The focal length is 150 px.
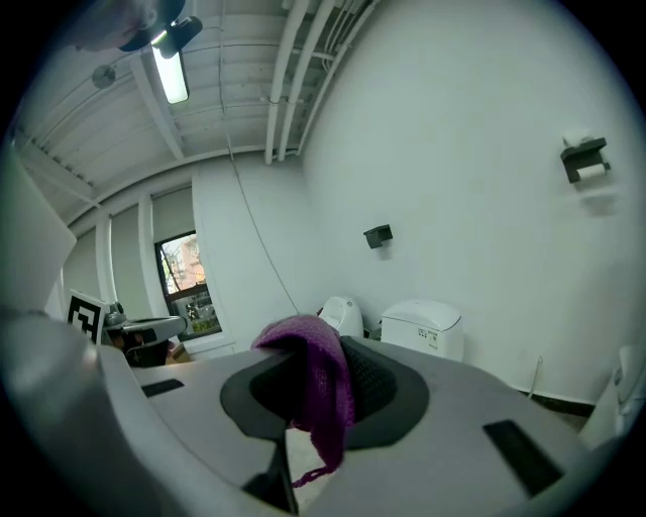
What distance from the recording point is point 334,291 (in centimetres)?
206.0

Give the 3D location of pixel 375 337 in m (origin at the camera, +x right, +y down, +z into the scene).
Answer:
(0.421, 0.653, 1.151)

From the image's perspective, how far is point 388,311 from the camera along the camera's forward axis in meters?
0.784

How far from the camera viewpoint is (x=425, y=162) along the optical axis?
64.0 cm

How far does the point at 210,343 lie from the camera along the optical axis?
1.469m

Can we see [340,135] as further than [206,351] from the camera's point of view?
No

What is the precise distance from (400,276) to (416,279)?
0.134m

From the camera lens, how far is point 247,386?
4.6cm

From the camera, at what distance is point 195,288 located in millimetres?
1696

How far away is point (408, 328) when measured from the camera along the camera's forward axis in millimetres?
643

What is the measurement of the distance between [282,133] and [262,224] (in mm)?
1159

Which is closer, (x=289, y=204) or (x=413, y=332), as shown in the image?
(x=413, y=332)

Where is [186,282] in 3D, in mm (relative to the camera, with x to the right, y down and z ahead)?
(-1917, 317, 1660)

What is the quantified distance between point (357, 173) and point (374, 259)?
0.722 metres

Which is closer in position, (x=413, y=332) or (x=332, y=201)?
(x=413, y=332)

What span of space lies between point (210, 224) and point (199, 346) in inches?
60.57

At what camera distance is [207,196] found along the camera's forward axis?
1.620 meters
